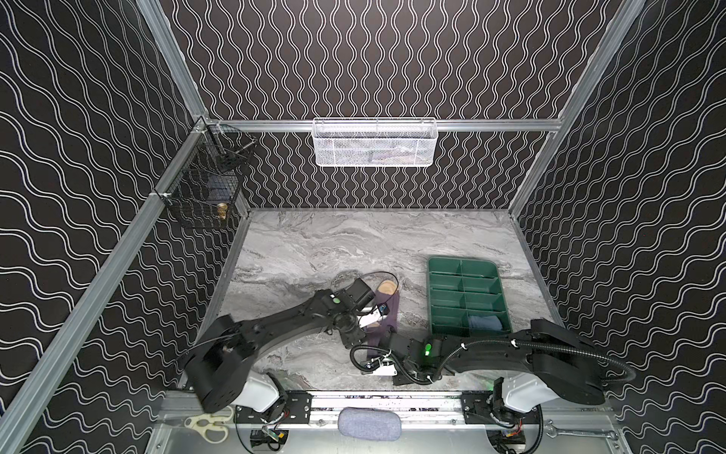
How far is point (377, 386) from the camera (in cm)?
79.9
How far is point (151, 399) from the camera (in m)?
0.727
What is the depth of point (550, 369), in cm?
42.8
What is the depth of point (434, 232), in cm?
115.9
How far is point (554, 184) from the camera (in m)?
1.007
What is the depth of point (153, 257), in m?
0.740
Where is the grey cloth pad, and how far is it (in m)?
(365, 423), 0.710 m
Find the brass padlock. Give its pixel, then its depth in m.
(222, 206), 0.837 m
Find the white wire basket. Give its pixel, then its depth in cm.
(333, 142), 87.1 cm
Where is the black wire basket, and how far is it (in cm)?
(203, 192), 94.8 cm
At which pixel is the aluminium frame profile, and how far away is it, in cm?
(197, 103), 87.7 cm
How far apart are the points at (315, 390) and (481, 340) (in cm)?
49.7
